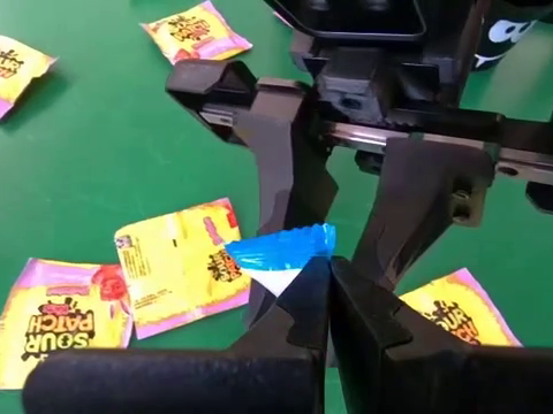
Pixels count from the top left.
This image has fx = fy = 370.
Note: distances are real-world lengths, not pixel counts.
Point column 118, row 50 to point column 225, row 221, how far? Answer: 21.8 cm.
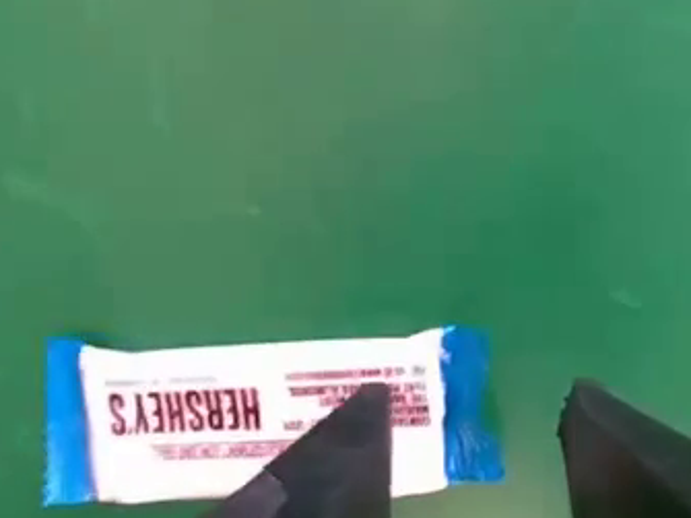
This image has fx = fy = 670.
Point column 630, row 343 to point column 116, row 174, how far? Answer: 10.7 cm.
